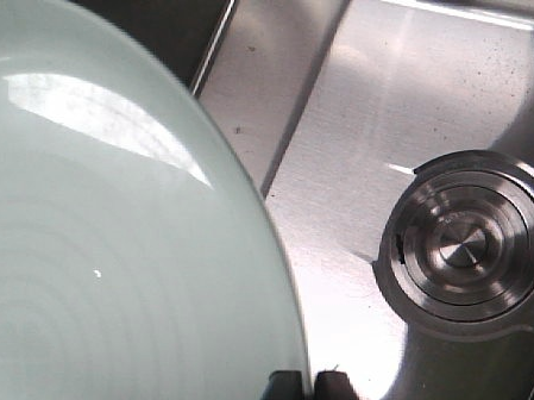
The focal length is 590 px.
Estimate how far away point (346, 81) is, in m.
0.48
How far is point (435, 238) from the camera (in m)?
0.43
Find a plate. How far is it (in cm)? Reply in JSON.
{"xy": [114, 312], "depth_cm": 14.6}
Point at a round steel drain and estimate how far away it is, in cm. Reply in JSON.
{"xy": [463, 258], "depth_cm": 42.5}
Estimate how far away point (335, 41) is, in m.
0.49
